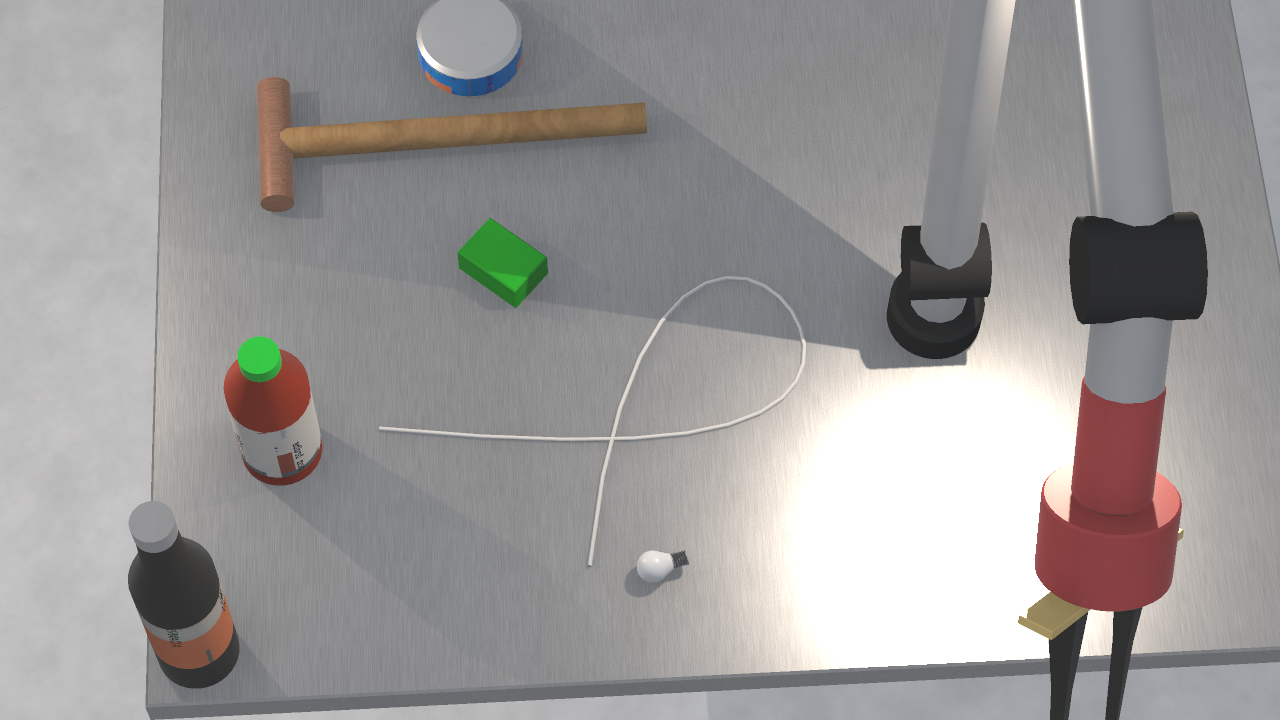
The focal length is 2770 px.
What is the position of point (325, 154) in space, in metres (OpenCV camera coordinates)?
(-0.250, -0.164, 2.203)

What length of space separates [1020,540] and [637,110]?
1.516ft

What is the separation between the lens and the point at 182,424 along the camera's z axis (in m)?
2.106

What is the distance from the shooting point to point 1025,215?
2.196m

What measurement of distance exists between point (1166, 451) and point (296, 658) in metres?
0.673

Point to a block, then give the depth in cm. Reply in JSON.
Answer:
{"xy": [502, 262], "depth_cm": 214.1}

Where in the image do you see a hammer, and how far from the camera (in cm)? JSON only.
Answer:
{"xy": [413, 134], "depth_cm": 219.9}

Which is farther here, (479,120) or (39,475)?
(39,475)

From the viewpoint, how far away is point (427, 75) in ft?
7.352

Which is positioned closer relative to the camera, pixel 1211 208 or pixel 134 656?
pixel 1211 208

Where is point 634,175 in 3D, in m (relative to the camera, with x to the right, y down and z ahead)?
(-0.004, -0.147, 2.210)

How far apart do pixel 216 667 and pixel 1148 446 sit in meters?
0.792

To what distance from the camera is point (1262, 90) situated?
120.18 inches

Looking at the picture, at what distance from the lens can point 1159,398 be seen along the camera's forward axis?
1.461 m

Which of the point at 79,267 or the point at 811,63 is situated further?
the point at 79,267

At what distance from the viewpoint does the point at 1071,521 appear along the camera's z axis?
149.0 centimetres

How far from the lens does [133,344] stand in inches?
114.05

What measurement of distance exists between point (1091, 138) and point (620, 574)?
0.719 m

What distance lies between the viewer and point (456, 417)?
2111mm
